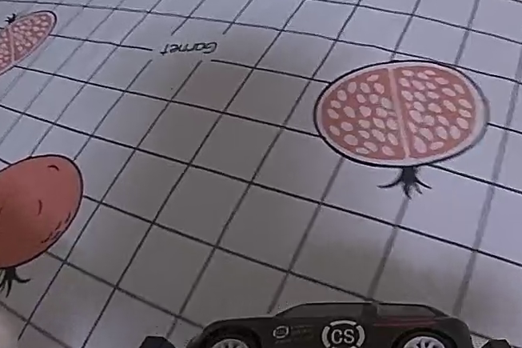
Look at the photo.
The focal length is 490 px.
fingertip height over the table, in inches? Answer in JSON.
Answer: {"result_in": 1.1}
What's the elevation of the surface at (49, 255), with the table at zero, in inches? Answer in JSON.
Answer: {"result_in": 0.0}
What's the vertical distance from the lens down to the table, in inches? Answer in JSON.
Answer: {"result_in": 6.2}
